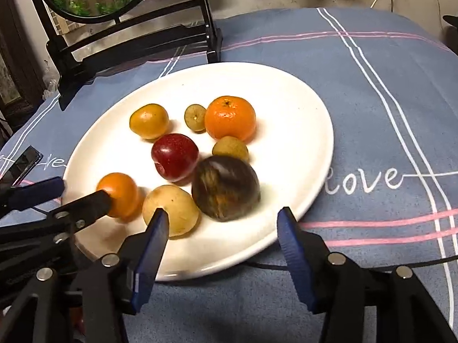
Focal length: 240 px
- Depth of the dark purple rounded fruit near x=224, y=187 from the viewer, in inches?
- roughly 6.2 in
- In the real world, how wide is the dark purple rounded fruit near x=224, y=187, in inches?
- roughly 1.8 in
- Not the pixel distance, the real one: how far is the dark purple rounded fruit near x=224, y=187 from the blue cloth near x=427, y=141, in inches?
- roughly 7.3 in
